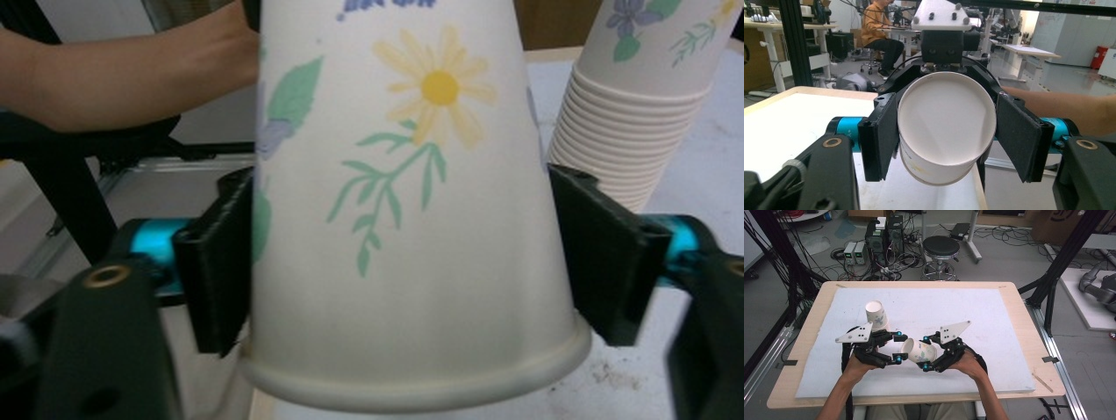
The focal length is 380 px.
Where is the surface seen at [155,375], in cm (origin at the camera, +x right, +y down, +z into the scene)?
(-2.8, 2.2, 4.9)

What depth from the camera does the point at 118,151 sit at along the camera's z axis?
0.403m

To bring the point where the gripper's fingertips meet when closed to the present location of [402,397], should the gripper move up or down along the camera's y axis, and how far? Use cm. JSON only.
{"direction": "down", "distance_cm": 2.4}

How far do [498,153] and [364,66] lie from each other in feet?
0.095

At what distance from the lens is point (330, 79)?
0.228ft

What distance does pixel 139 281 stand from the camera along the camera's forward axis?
65mm

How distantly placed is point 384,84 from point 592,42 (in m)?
0.204

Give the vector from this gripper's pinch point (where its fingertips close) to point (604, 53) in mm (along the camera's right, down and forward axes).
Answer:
(118, -92, 94)

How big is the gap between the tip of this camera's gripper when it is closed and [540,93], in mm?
382

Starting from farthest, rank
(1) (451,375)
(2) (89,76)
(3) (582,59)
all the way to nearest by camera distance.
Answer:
(2) (89,76), (3) (582,59), (1) (451,375)

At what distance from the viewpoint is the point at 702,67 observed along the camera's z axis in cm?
19.2

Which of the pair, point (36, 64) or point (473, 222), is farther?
point (36, 64)

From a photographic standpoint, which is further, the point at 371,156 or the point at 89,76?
the point at 89,76

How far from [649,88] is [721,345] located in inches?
7.58

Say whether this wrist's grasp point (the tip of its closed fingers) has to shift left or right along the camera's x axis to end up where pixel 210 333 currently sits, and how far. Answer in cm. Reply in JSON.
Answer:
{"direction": "left", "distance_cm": 4.0}

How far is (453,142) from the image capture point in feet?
0.218

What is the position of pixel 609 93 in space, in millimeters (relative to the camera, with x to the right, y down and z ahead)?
(133, -65, 211)

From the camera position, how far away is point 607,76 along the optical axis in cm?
20.9

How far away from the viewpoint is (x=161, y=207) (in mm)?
1431

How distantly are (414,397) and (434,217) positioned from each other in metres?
0.029

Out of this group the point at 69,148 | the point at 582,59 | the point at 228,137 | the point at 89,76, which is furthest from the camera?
the point at 228,137

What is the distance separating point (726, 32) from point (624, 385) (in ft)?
0.593

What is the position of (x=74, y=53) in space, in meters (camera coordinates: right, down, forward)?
(-0.256, -0.135, 0.326)

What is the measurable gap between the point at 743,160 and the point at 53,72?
1.922ft

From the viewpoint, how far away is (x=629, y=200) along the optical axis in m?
0.249

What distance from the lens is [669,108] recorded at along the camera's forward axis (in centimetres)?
20.3

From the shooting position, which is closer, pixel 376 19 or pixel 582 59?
pixel 376 19
